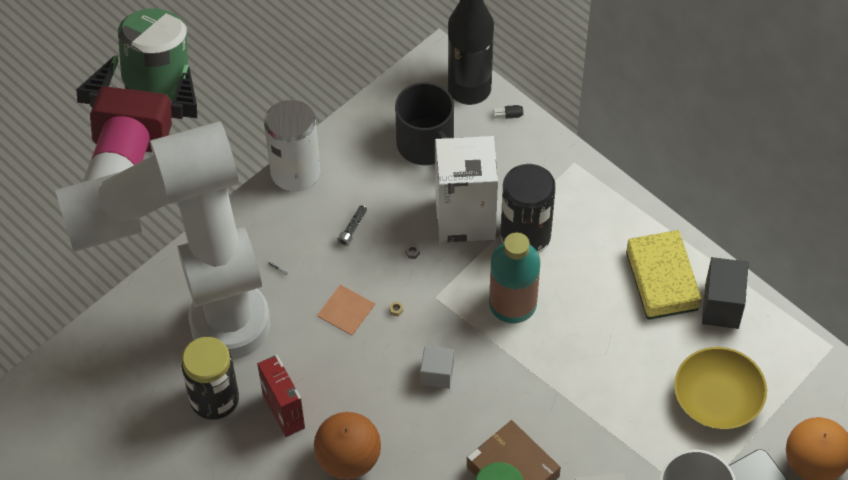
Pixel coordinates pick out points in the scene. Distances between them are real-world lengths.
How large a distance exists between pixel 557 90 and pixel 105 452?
1379 mm

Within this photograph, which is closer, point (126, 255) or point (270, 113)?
point (270, 113)

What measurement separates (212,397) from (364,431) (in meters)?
0.189

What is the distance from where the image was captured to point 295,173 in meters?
2.465

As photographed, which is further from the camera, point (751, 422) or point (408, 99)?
point (408, 99)

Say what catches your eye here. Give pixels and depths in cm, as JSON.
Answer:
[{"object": "tile", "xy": [346, 310], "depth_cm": 240.6}, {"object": "jar", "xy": [152, 51], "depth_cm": 236.7}]

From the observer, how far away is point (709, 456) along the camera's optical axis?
2187 millimetres

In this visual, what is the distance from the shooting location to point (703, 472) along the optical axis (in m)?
2.215

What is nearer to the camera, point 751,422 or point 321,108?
point 751,422

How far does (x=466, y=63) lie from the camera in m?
2.501

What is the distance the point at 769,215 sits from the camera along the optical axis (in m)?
3.011

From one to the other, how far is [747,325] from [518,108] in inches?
17.01

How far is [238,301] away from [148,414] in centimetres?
18.2

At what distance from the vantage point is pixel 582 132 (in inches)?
129.58

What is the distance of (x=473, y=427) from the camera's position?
2.320 m

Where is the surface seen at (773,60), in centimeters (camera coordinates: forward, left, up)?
(273.8, -50.4, 25.9)

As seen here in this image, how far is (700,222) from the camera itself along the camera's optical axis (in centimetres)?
318.6

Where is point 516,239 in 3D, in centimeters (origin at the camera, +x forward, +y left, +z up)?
(229.5, -11.2, 0.1)
